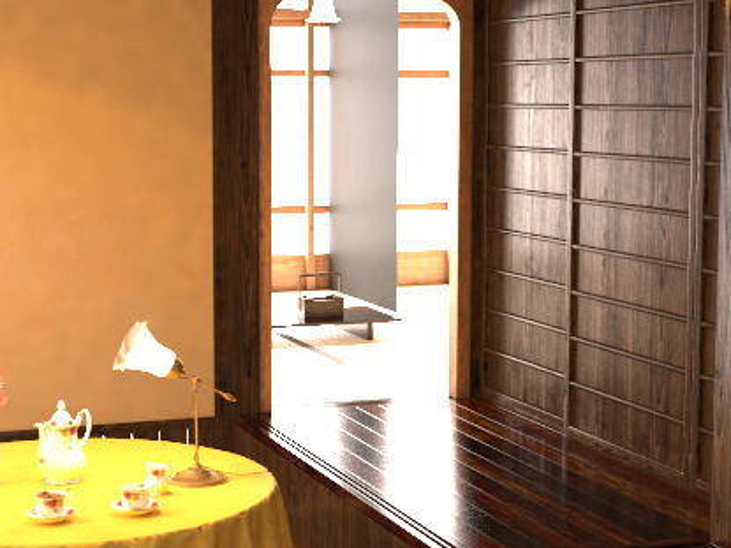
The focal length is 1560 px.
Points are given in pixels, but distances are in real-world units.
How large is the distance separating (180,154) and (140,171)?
197mm

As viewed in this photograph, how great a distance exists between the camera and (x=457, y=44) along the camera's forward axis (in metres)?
7.30

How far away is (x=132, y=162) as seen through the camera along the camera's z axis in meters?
6.79

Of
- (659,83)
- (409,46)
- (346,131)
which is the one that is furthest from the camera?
(409,46)

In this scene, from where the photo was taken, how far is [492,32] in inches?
286

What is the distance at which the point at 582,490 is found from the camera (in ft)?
18.9

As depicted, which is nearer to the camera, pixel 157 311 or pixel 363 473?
pixel 363 473

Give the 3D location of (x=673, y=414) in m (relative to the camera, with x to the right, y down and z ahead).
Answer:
(1.15, 0.53, 5.85)

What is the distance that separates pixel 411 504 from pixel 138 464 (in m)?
1.04

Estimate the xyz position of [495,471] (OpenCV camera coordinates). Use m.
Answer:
(0.50, 0.76, 6.03)

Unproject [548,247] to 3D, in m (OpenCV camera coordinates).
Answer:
(0.80, -0.12, 6.82)

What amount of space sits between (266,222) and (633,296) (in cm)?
179

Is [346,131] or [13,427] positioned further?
[346,131]

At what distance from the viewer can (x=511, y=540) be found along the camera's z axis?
201 inches

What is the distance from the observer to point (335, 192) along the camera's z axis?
11.5 meters

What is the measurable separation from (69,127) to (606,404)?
2544 millimetres

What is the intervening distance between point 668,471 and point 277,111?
409 inches

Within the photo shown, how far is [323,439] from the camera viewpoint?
6574 mm

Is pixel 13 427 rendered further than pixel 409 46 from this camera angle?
No

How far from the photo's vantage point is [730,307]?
3408 millimetres

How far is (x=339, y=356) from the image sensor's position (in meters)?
8.67

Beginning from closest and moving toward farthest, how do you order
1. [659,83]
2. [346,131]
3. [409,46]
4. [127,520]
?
1. [127,520]
2. [659,83]
3. [346,131]
4. [409,46]

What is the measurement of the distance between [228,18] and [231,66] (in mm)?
208
